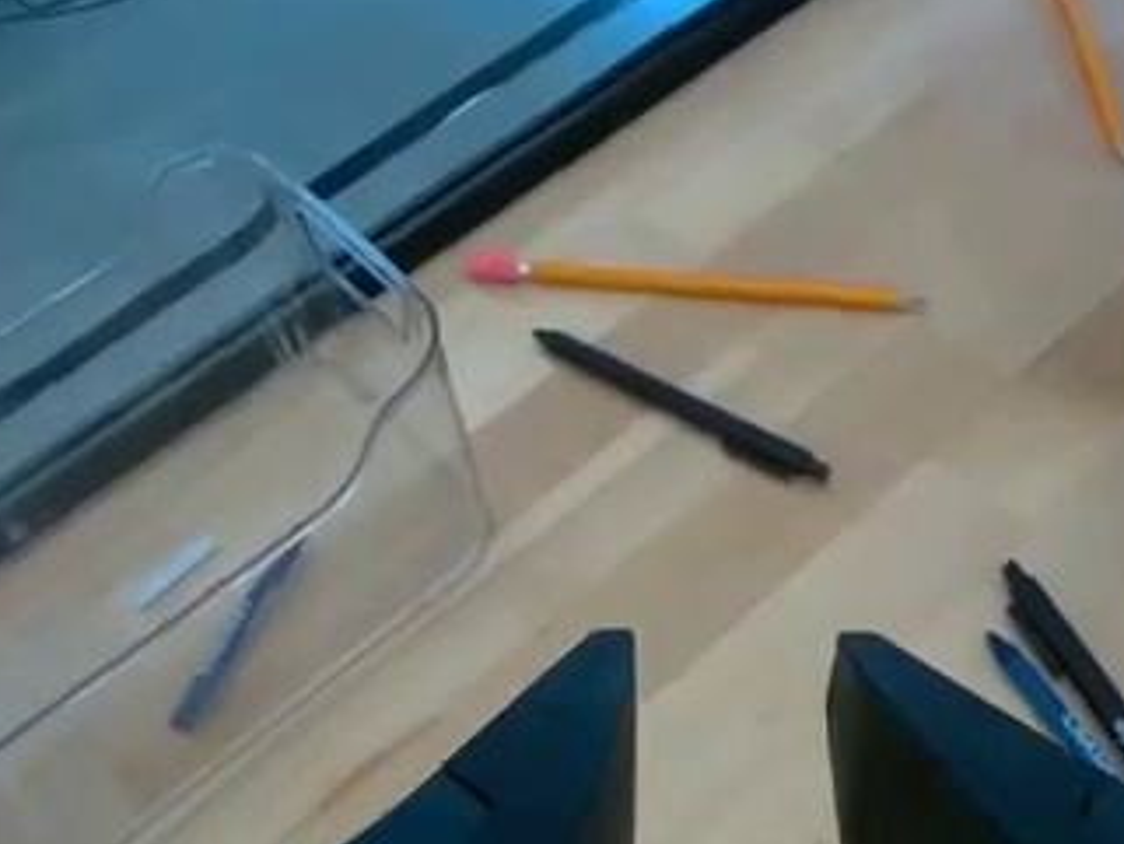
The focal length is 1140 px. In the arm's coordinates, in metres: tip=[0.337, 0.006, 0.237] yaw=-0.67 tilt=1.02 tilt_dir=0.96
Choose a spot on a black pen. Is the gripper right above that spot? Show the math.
Black pen: at (751, 443)
Going straight down, the gripper lands: below the image
Gap right in the image: about 0.013 m
Gap up in the image: about 0.230 m
Image right, in the arm's axes = (cos(yaw), sin(yaw)) = (cos(-0.67), sin(-0.67)) = (0.784, -0.621)
Image up, in the arm's axes = (-sin(yaw), cos(yaw)) = (0.621, 0.784)
Move = gap right * image right + gap up * image up = 0.013 * (0.784, -0.621) + 0.230 * (0.621, 0.784) = (0.153, 0.172) m
Goal = tip + move = (0.337, 0.006) + (0.153, 0.172) = (0.490, 0.178) m
Distance to move = sqrt(0.153^2 + 0.172^2) = 0.230 m
Lined up (within 0.02 m)? 0.230 >= 0.02, so no
